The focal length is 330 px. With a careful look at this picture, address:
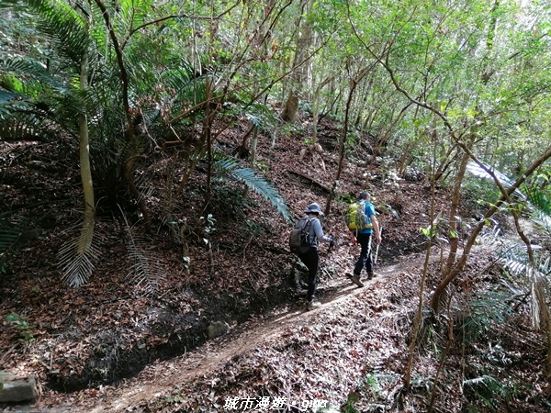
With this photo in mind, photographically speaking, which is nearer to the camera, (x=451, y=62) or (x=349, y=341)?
(x=349, y=341)

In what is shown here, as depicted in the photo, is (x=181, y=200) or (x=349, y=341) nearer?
(x=349, y=341)

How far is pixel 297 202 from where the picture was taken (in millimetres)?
9000

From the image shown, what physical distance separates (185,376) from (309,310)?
2.49 m

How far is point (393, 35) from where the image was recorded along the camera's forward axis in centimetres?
786

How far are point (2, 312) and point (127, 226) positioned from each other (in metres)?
1.88

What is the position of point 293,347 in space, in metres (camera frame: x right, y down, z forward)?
(0.26, 2.01, 4.72)

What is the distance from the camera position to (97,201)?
5.27 m

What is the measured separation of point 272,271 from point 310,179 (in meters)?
4.82

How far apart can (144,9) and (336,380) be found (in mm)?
6035

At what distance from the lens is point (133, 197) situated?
5.91 m

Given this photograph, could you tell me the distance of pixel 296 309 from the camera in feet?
19.7

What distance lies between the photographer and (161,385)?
3955mm

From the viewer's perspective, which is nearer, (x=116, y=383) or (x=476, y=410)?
(x=116, y=383)

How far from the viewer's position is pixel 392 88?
13.2 meters

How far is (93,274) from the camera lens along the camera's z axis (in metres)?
4.84

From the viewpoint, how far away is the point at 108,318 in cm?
432

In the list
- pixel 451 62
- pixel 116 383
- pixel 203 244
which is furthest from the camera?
pixel 451 62

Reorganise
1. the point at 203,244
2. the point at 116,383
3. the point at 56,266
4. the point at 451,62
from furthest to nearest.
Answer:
the point at 451,62, the point at 203,244, the point at 56,266, the point at 116,383

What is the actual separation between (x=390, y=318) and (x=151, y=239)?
15.0 ft

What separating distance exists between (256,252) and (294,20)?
8538mm

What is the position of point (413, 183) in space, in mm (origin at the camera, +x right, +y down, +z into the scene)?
(6304, -1068, 15086)

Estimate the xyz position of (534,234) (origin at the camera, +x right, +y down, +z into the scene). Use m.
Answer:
(6.14, 0.66, 7.83)
